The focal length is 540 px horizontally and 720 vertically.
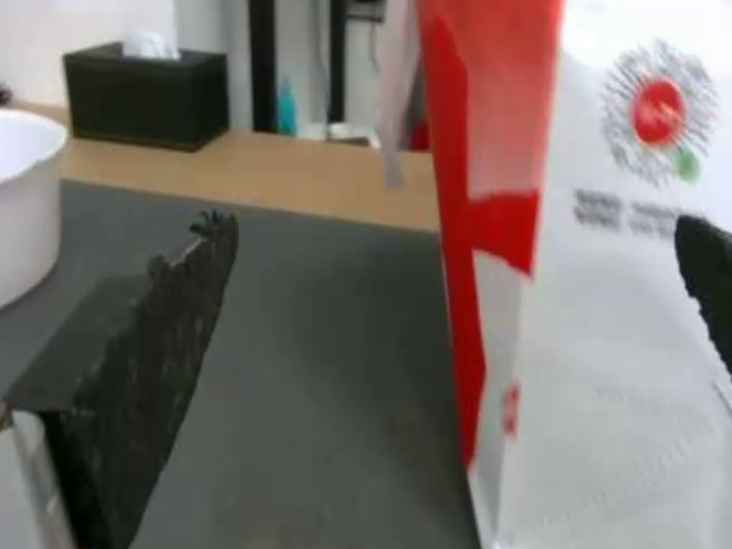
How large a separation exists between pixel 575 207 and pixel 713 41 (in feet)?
0.24

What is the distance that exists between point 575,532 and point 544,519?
16mm

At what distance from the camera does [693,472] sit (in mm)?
236

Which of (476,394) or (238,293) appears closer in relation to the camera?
(476,394)

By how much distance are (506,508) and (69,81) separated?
0.80 meters

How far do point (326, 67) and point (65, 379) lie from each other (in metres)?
1.51

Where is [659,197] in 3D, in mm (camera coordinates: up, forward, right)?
(24, 214, 124)

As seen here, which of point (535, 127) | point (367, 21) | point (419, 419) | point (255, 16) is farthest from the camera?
point (367, 21)

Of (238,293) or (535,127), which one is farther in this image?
(238,293)

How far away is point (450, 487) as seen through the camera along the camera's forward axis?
33.6cm

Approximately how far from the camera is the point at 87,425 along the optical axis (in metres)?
0.08

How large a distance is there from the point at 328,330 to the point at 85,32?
28.52 inches

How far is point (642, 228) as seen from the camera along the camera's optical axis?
0.22m

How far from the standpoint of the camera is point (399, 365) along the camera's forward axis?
0.43 metres

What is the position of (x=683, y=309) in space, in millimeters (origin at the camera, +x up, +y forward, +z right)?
(-12, 220, 137)

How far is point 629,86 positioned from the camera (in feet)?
0.69

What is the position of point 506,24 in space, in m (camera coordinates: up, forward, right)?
(0.085, 0.234, 0.064)

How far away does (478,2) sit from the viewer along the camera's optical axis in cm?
24.9

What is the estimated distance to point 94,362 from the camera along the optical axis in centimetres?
8.1

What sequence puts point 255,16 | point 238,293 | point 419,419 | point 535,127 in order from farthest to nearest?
point 255,16 → point 238,293 → point 419,419 → point 535,127

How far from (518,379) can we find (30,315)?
0.42 m

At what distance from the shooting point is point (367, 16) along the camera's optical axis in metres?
1.94

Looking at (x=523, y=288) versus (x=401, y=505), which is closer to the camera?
(x=523, y=288)
